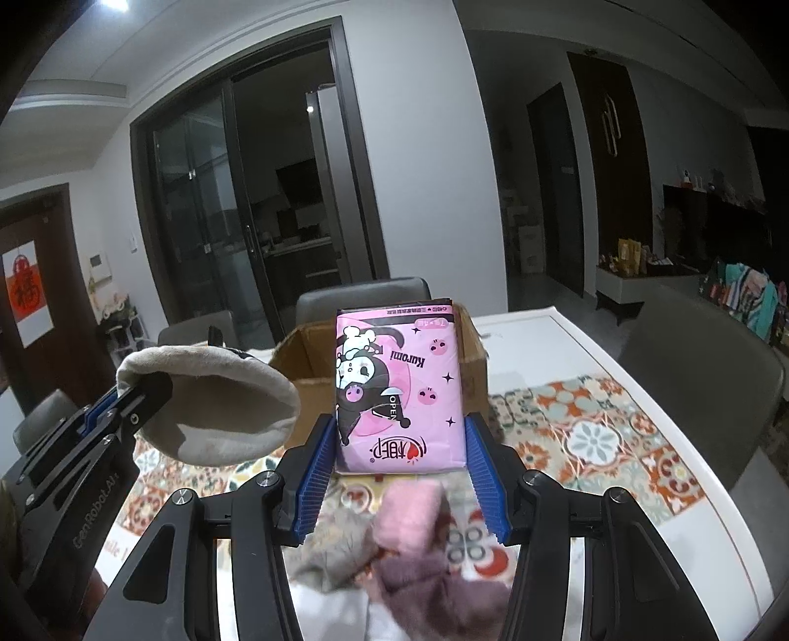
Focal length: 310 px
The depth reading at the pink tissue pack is 119 millimeters.
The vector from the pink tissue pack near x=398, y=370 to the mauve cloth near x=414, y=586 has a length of 187 millimeters.
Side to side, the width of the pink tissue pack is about 49 millimeters.
